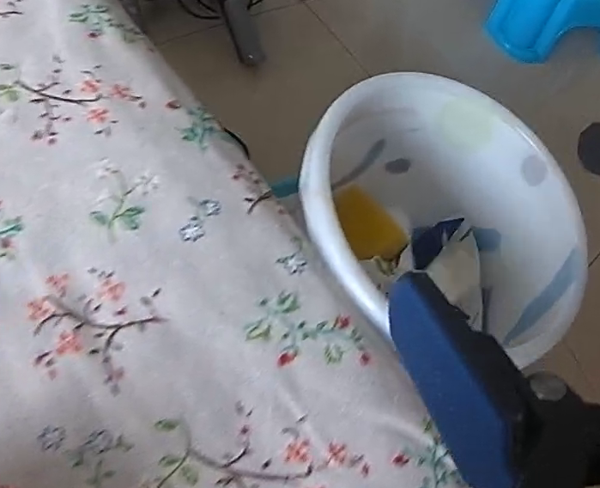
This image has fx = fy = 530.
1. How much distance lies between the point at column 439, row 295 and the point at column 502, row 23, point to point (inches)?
About 35.0 inches.
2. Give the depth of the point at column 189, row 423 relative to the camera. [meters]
About 0.195 meters.
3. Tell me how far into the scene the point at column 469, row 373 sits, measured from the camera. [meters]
About 0.088 meters.
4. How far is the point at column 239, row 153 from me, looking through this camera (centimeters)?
About 26.0 centimeters.
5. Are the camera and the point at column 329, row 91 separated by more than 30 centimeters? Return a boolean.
True
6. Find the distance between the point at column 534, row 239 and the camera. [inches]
About 13.4 inches.
